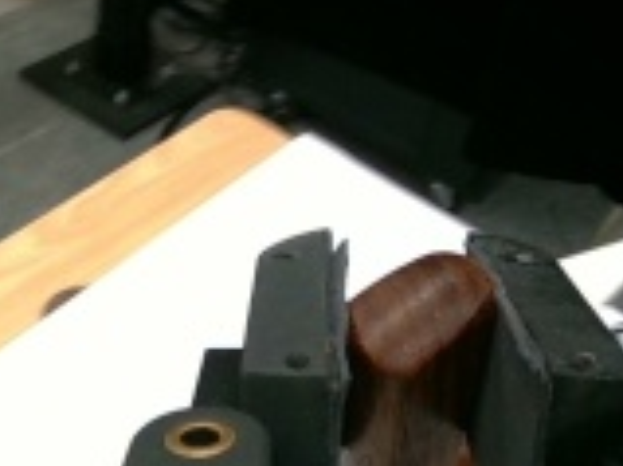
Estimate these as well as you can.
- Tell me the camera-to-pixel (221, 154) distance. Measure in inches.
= 26.7
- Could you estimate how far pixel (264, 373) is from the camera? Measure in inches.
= 3.0
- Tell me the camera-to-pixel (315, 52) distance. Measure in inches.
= 63.8
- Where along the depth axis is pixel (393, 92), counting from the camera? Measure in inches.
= 61.5
